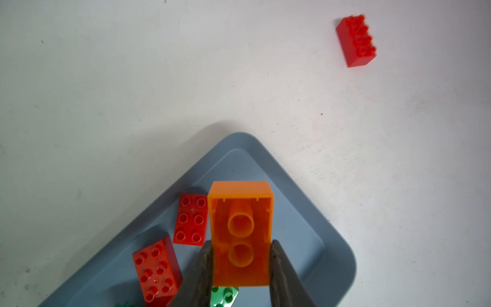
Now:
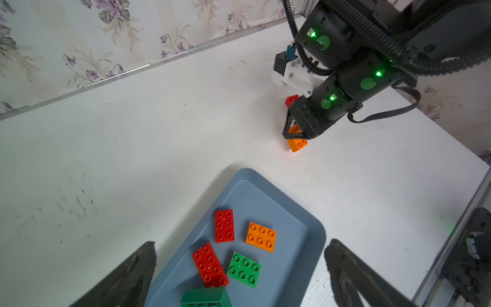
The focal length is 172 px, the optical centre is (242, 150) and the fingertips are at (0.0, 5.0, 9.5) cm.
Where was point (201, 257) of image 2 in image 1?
[145, 263]
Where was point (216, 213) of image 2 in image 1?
[182, 198]
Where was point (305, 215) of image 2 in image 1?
[323, 224]
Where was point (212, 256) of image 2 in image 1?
[163, 265]
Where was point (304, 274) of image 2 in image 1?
out of view
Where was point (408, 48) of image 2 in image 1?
out of view
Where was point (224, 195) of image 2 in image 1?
[201, 168]
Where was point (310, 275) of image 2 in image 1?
out of view
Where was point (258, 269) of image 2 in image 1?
[232, 298]
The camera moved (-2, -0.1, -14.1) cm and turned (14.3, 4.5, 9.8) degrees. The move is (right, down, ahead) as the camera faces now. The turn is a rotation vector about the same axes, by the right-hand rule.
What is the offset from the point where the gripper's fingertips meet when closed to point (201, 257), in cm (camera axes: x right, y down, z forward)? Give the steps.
In image 1: (145, 263)
Lens distortion: small
Without the rotation = (145, 263) rotated by (-14.3, -4.5, -9.8) degrees = (129, 371)
Parallax in y = 371 − 257 = 114 px
Pixels from centre = 371 − 150 = 221 px
Depth = (focal length × move down − pixels from centre × move ahead) / parallax = (172 × (-0.1) − 221 × (-14.1)) / 114 = (-17.2 − (-3116.1)) / 114 = 3098.9 / 114 = 27.2 cm
Right of the camera ≈ -6.5 cm
Down from the camera ≈ 15.8 cm
From the fingertips = (right, down, depth) − fingertips = (-6.5, 15.8, 27.2) − (0.0, 5.0, 9.5) = (-6.5, 10.8, 17.7) cm
Between the fingers? no
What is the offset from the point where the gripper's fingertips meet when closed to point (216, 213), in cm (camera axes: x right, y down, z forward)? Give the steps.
In image 1: (182, 198)
Lens distortion: small
Without the rotation = (182, 198) rotated by (-14.3, -4.5, -9.8) degrees = (173, 264)
Parallax in y = 264 − 213 = 51 px
Pixels from centre = 264 − 150 = 114 px
Depth = (focal length × move down − pixels from centre × move ahead) / parallax = (172 × (-0.1) − 114 × (-14.1)) / 51 = (-17.2 − (-1607.4)) / 51 = 1590.2 / 51 = 31.2 cm
Right of the camera ≈ -4.7 cm
Down from the camera ≈ 10.6 cm
From the fingertips = (right, down, depth) − fingertips = (-4.7, 10.6, 31.2) − (0.0, 5.0, 9.5) = (-4.7, 5.6, 21.7) cm
Between the fingers? no
